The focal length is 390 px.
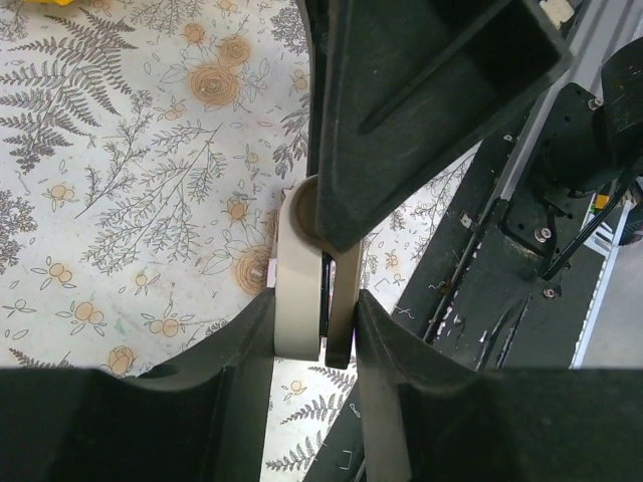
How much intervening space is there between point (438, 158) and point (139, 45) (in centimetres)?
33.3

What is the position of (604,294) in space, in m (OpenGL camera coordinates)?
(0.263, -0.046, -0.363)

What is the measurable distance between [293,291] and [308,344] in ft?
0.06

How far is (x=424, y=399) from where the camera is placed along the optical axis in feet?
0.16

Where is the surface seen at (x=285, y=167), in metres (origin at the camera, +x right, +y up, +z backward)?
(-0.033, 0.068, -0.335)

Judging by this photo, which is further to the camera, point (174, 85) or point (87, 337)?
point (174, 85)

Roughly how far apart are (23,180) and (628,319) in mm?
529

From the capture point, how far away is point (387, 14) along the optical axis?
0.332 ft

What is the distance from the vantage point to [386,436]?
3.04 inches

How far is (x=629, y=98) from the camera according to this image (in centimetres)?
27.1

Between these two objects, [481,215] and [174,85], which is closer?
[174,85]

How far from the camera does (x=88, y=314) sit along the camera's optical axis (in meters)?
0.28

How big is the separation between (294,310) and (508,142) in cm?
36.7

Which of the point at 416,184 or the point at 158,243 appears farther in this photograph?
the point at 158,243

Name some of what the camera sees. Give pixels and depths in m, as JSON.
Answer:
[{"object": "stapler", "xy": [298, 301], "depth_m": 0.130}]

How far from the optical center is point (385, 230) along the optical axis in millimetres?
338

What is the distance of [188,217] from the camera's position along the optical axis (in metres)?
0.31

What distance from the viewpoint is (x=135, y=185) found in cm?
30.6
